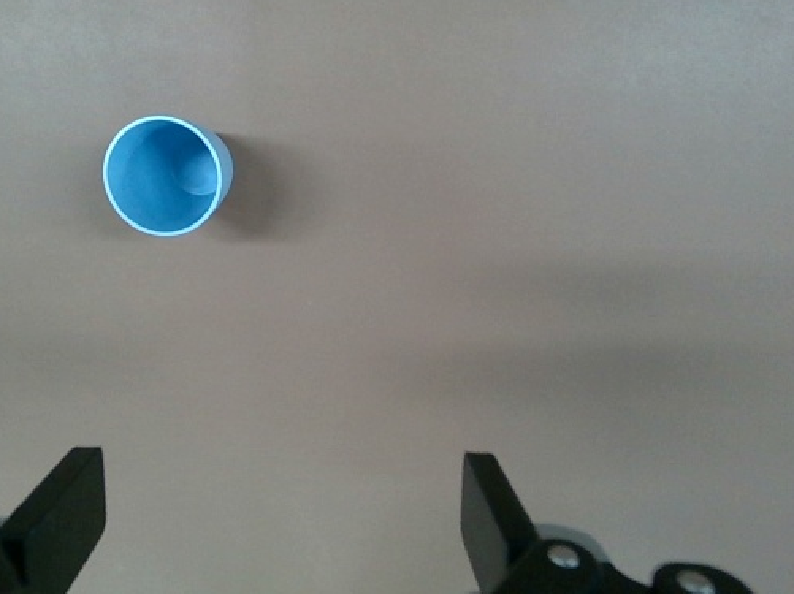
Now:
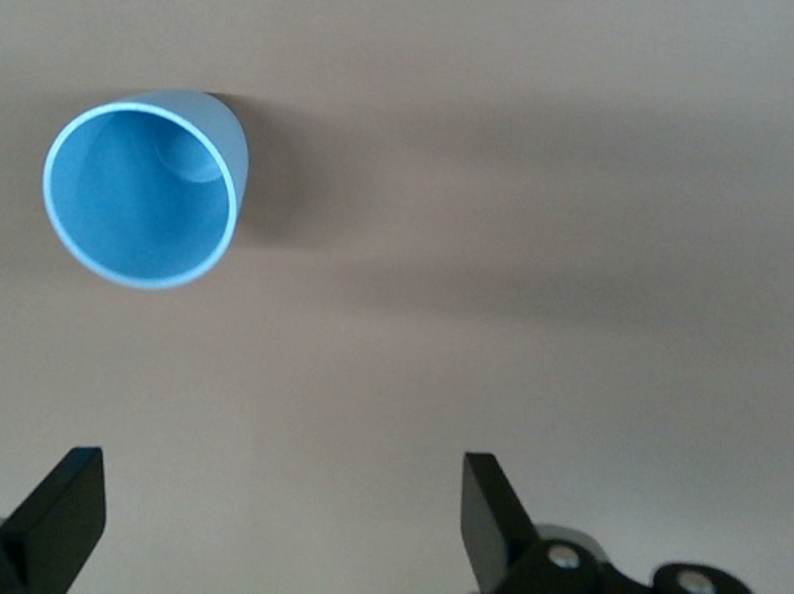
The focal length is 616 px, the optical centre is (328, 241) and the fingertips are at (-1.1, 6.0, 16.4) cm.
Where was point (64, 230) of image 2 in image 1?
[111, 195]
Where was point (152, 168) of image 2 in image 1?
[169, 183]
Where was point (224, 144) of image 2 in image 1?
[221, 154]
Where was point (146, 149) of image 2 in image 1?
[165, 169]
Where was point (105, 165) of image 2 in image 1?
[138, 172]
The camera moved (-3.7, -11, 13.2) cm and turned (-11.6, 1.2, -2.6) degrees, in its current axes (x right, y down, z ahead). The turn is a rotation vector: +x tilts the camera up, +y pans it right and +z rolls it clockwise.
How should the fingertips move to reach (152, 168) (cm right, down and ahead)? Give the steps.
Match in image 1: (169, 183)
Lens distortion: small
Corrected for the turn = (169, 183) rotated by (11.6, -1.2, 2.6) degrees = (154, 44)
Shift in y = 44 − 168 = -124 px
Pixels from centre = 44 − 241 = -197 px
Depth = (focal length × move down − pixels from centre × move ahead) / shift = (616 × (-11) − (-197) × 13.2) / (-124) = (-6776 − (-2600.4)) / (-124) = -4175.6 / (-124) = 33.7 cm
Right of the camera = (x − centre x) × depth / focal length = (152 − 328) × 33.7 / 616 = -9.6 cm
Down from the camera = (y − centre y) × depth / focal length = (168 − 241) × 33.7 / 616 = -4.0 cm
Offset = (right, down, depth) − fingertips = (-9.6, -4.0, 33.7) − (-1.1, 6.0, 16.4) = (-8.5, -10.0, 17.3) cm
Between the fingers? no
